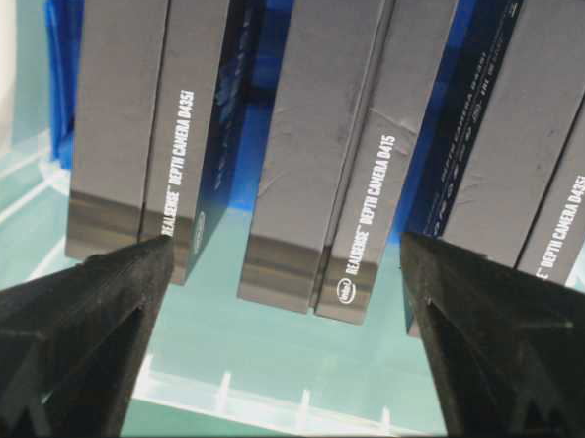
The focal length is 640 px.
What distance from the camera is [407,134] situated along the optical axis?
23.7cm

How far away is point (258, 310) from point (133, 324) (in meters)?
0.17

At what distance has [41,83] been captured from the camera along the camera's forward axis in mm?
310

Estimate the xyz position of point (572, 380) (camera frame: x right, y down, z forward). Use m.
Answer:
(0.035, 0.020, 0.080)

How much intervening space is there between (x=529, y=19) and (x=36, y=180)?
0.24 m

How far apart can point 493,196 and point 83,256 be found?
0.17m

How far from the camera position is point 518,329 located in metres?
0.09

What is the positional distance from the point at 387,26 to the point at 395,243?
15.5 centimetres

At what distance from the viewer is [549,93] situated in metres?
0.23

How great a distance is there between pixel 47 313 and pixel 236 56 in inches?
7.26

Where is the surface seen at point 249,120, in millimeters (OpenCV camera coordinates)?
(-22, -51, 331)

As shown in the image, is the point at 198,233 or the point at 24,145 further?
the point at 24,145

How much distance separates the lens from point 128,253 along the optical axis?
13.6cm

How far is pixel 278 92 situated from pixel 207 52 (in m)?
0.03

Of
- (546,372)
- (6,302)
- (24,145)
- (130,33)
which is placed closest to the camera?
(546,372)

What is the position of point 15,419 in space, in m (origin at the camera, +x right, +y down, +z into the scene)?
(-0.037, 0.027, 0.086)

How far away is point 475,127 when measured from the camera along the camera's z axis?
23.8cm

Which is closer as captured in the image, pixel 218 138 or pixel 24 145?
pixel 218 138

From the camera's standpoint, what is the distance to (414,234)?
0.480 feet

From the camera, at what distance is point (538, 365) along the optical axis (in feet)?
0.28

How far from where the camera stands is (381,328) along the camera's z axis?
312 millimetres

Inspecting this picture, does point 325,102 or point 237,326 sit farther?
point 237,326

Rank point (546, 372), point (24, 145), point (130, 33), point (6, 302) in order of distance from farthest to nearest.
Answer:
1. point (24, 145)
2. point (130, 33)
3. point (6, 302)
4. point (546, 372)
